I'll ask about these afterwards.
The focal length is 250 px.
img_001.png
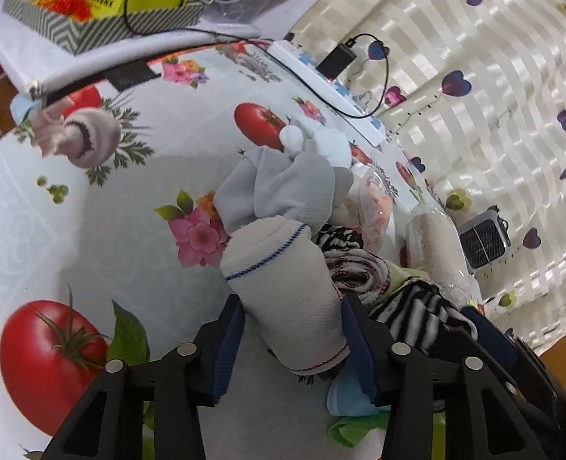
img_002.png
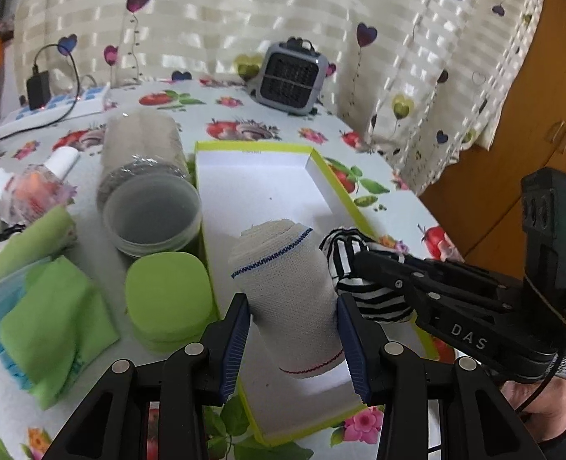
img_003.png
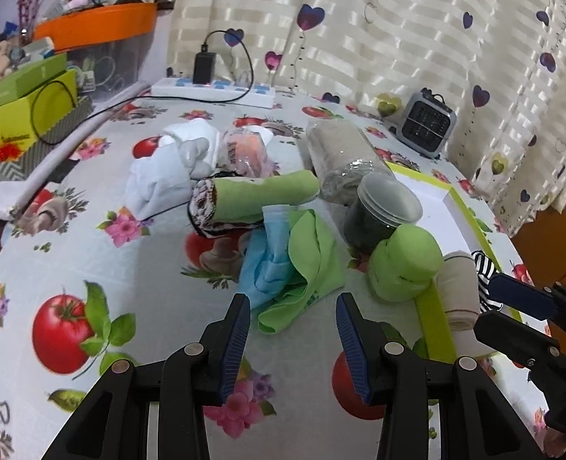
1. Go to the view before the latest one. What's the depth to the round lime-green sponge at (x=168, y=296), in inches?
4.6
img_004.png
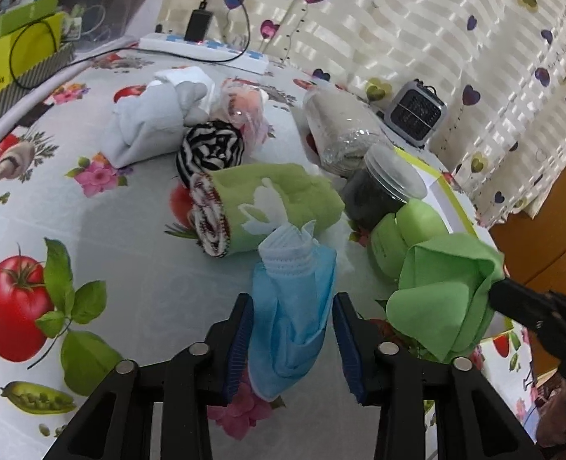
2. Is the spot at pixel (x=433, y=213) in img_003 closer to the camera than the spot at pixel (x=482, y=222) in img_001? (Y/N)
Y
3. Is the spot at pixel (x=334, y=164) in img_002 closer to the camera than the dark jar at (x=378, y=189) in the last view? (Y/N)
N
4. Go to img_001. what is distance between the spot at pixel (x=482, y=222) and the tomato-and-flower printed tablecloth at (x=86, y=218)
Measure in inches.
25.1
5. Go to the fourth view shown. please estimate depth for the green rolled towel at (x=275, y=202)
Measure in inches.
6.4
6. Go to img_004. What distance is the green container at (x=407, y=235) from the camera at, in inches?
6.7
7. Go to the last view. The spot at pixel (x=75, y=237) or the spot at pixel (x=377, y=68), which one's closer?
spot at pixel (x=75, y=237)
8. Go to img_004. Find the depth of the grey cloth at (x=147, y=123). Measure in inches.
5.9
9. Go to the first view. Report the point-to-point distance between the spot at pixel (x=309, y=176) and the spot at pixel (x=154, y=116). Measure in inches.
4.9
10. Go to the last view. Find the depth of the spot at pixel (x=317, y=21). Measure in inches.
16.1
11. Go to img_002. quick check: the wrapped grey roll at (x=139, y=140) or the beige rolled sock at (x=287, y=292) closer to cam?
beige rolled sock
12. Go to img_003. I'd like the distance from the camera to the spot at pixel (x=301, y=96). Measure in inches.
22.1
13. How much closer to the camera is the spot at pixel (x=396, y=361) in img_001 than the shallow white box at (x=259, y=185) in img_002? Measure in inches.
8.4
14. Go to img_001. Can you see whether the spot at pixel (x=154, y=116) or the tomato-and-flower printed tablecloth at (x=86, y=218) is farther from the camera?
spot at pixel (x=154, y=116)
